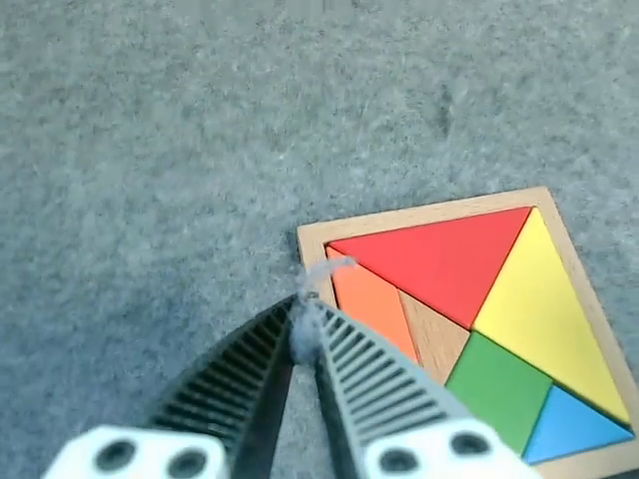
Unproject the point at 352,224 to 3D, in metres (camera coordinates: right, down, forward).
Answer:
(0.015, -0.007, 0.204)

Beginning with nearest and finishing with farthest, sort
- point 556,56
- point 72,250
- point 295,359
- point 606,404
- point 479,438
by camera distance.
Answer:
point 479,438
point 295,359
point 606,404
point 72,250
point 556,56

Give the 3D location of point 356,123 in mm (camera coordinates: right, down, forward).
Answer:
(20, -61, 238)

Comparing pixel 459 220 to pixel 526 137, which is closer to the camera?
pixel 459 220

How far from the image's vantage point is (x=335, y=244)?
199 mm

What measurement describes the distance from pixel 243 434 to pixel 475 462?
0.133 ft

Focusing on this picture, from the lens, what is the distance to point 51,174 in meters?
0.216

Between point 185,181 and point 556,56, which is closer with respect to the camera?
point 185,181

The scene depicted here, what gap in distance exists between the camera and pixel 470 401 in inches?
6.86

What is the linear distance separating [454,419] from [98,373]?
0.501ft

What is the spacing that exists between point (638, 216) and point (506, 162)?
68 millimetres

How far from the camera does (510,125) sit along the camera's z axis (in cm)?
24.2

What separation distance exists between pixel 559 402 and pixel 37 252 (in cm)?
22.7

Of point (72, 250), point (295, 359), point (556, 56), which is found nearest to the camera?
point (295, 359)

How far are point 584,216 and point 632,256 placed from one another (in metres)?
0.028

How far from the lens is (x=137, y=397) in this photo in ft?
0.586

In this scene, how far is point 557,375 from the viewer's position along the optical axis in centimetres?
18.0

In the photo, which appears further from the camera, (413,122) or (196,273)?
(413,122)

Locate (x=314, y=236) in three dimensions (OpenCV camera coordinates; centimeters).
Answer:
(-0.2, -0.2, 20.1)

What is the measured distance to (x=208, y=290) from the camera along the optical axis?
19.7 centimetres

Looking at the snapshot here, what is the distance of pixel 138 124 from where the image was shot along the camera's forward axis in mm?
230

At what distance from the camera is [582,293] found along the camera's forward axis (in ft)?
0.640

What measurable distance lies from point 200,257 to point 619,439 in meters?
0.184
